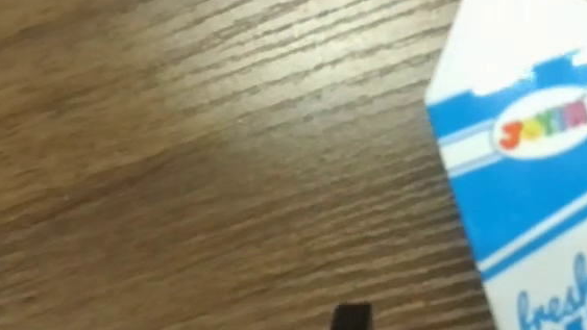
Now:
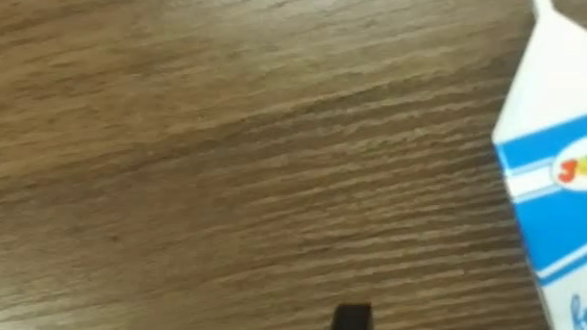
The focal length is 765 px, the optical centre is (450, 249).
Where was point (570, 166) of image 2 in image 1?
[514, 129]
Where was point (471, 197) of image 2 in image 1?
[425, 214]
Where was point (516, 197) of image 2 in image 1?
[451, 170]
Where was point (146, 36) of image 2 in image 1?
[59, 71]
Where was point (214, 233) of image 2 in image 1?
[138, 283]
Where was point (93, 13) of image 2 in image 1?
[4, 51]
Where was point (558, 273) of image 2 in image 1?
[501, 264]
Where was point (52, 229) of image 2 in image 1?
out of view
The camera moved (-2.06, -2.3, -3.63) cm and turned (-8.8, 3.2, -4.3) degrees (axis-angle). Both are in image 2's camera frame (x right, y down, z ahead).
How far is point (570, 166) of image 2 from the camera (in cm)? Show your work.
Match in image 1: (514, 129)
Lens distortion: small
Without the rotation = (514, 129) rotated by (8.8, -3.2, 4.3) degrees = (486, 9)
Parallax in y = 9 - 166 = -157 px
Pixels from centre = 9 - 249 = -240 px
Depth = (focal length * move down - pixels from centre * move ahead) / parallax = (765 * (-2.3) - (-240) * (-3.63)) / (-157) = (-1759.5 - 871.2) / (-157) = -2630.7 / (-157) = 16.8 cm
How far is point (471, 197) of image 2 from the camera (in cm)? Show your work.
Match in image 1: (425, 214)
Lens distortion: small
Without the rotation = (425, 214) rotated by (8.8, -3.2, 4.3) degrees = (388, 91)
Parallax in y = 91 - 197 = -106 px
Pixels from centre = 91 - 249 = -158 px
Depth = (focal length * move down - pixels from centre * move ahead) / parallax = (765 * (-2.3) - (-158) * (-3.63)) / (-106) = (-1759.5 - 573.54) / (-106) = -2333.04 / (-106) = 22.0 cm
